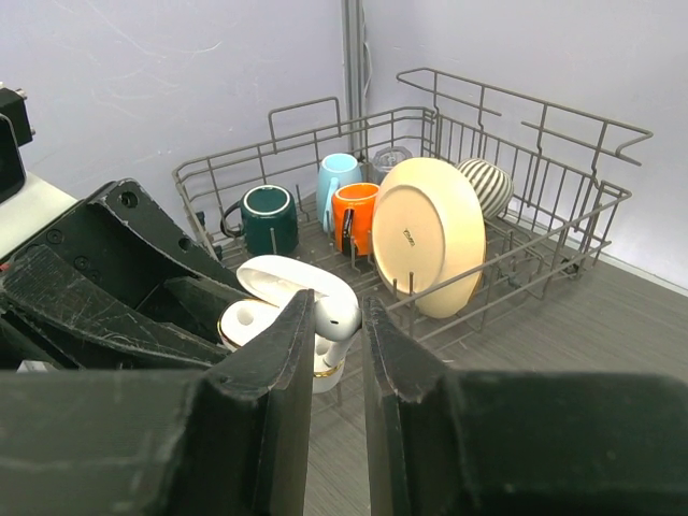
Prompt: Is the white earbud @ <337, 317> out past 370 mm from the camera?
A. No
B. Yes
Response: A. No

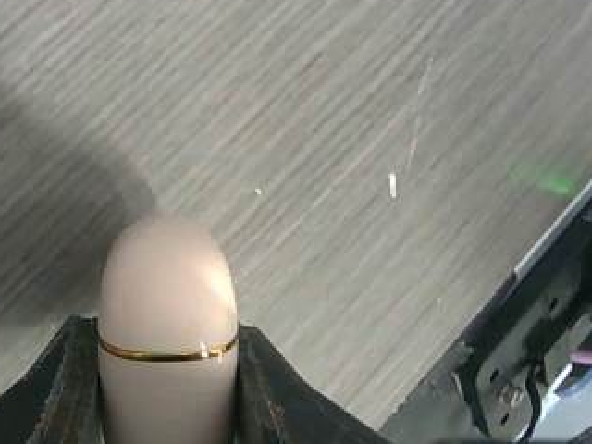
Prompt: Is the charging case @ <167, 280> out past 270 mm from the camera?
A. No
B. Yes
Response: A. No

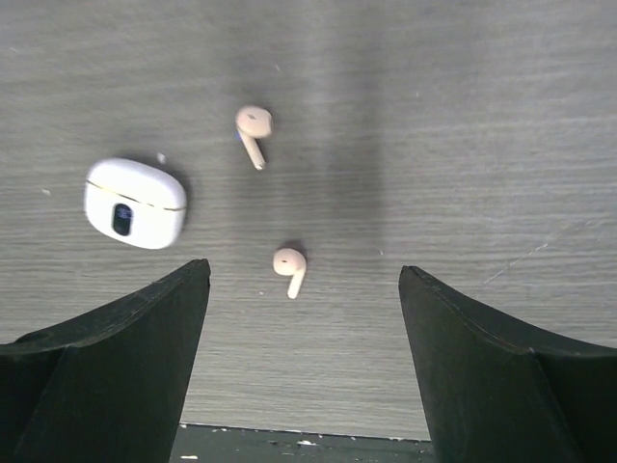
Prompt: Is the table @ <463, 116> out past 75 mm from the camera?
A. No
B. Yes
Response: B. Yes

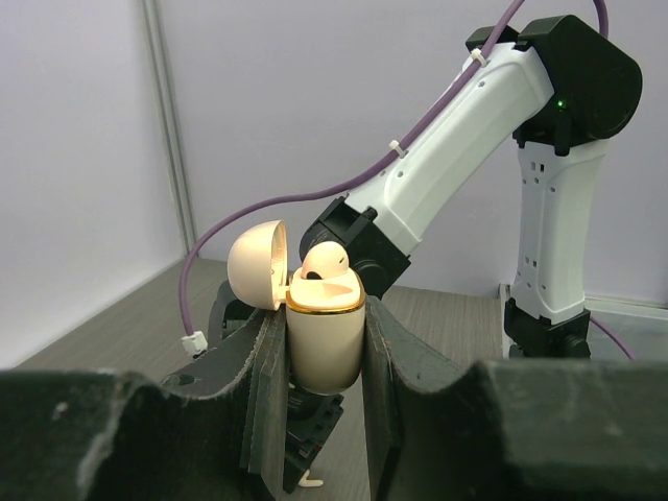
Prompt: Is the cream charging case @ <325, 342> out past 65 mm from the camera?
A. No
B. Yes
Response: B. Yes

